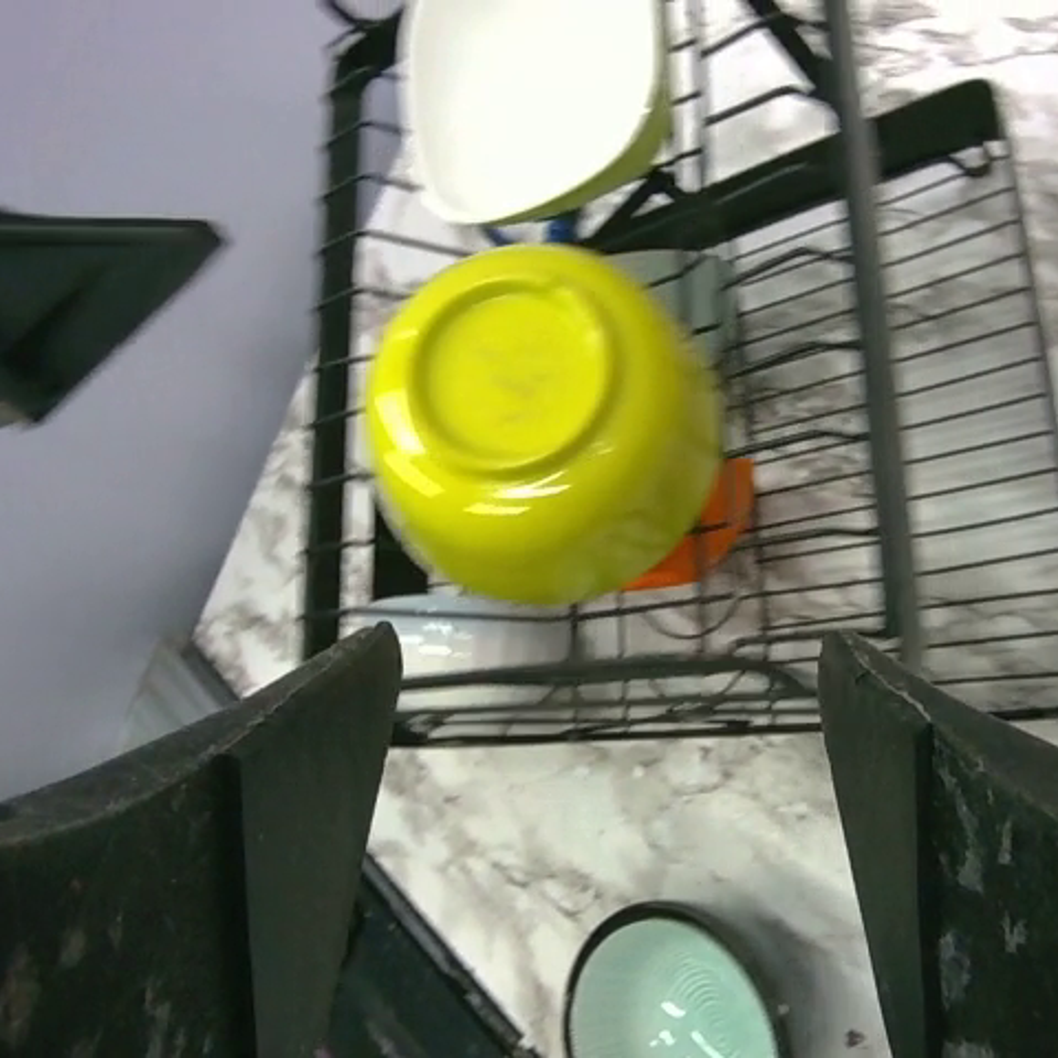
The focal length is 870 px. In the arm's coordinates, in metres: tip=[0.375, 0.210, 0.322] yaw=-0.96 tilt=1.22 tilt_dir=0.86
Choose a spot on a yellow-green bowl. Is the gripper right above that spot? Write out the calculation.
Yellow-green bowl: at (545, 413)
Where the gripper would land: (1003, 722)
Offset right in the image: about -0.049 m
Offset up in the image: about 0.072 m
Image right, in the arm's axes = (cos(yaw), sin(yaw)) = (cos(-0.96), sin(-0.96)) = (0.574, -0.819)
Image up, in the arm's axes = (-sin(yaw), cos(yaw)) = (0.819, 0.574)
Move = offset right * image right + offset up * image up = -0.049 * (0.574, -0.819) + 0.072 * (0.819, 0.574) = (0.031, 0.081) m
Goal = tip + move = (0.375, 0.210) + (0.031, 0.081) = (0.406, 0.291) m
Distance to move = sqrt(0.031^2 + 0.081^2) = 0.087 m
Lined up (within 0.02 m)? 0.087 >= 0.02, so no
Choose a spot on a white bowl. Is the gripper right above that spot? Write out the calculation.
White bowl: at (530, 93)
Where the gripper would land: (1003, 722)
Offset right in the image: about -0.066 m
Offset up in the image: about 0.192 m
Image right, in the arm's axes = (cos(yaw), sin(yaw)) = (cos(-0.96), sin(-0.96)) = (0.574, -0.819)
Image up, in the arm's axes = (-sin(yaw), cos(yaw)) = (0.819, 0.574)
Move = offset right * image right + offset up * image up = -0.066 * (0.574, -0.819) + 0.192 * (0.819, 0.574) = (0.119, 0.164) m
Goal = tip + move = (0.375, 0.210) + (0.119, 0.164) = (0.494, 0.374) m
Distance to move = sqrt(0.119^2 + 0.164^2) = 0.203 m
Lined up (within 0.02 m)? 0.203 >= 0.02, so no
